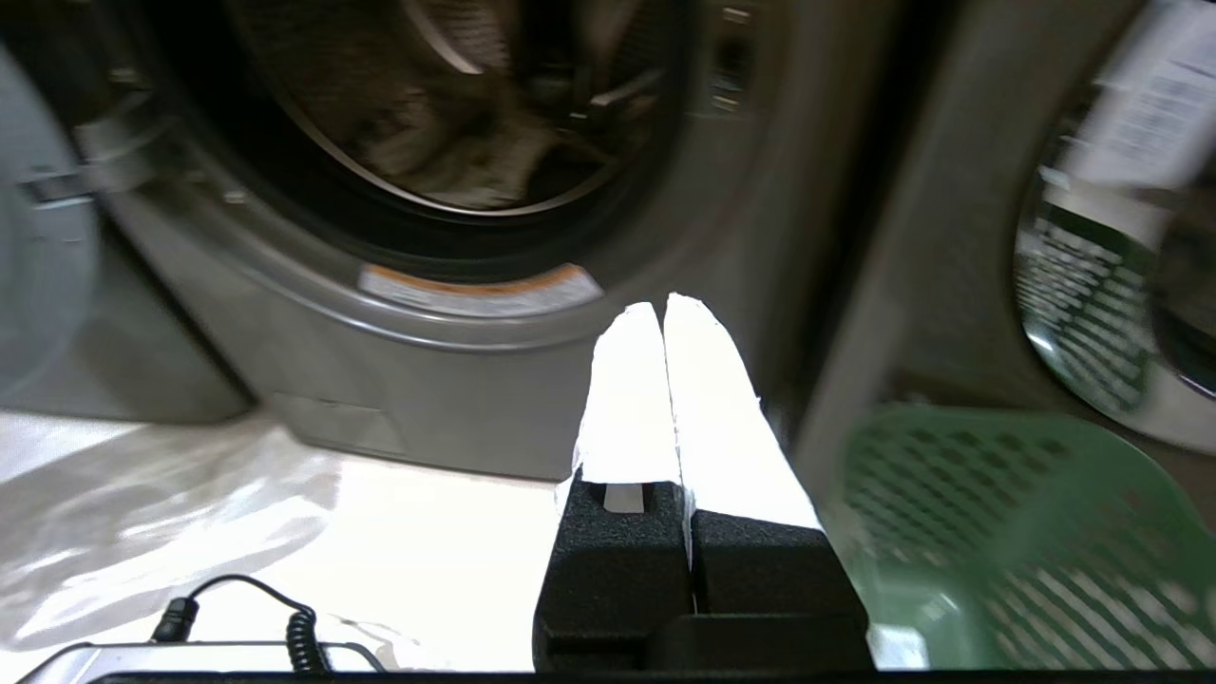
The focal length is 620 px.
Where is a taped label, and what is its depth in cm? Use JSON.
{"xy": [563, 288], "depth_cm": 59.9}
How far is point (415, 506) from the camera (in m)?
0.827
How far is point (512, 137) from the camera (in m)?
0.688
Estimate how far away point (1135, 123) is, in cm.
34.4
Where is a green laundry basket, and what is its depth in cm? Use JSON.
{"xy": [1023, 544], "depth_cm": 63.8}
